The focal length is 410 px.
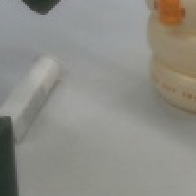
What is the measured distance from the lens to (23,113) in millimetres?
311

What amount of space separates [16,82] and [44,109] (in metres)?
0.05

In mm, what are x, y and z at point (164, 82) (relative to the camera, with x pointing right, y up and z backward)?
(50, 11, -303)

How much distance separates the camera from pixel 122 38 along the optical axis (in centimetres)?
41.8

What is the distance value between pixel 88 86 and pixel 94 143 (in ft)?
0.24

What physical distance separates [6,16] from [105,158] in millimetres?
287

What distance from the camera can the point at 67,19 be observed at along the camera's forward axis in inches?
18.57

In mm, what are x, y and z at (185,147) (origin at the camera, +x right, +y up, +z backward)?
(60, -34, -275)

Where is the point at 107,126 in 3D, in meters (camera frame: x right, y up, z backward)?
(0.008, -0.021, -0.307)

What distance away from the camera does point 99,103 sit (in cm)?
33.2

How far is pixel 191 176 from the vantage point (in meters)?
0.25

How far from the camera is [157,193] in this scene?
0.25 meters

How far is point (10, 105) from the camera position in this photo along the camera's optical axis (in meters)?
0.31

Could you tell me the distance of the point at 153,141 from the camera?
285 millimetres

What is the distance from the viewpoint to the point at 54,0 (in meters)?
0.28

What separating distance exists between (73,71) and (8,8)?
0.19m
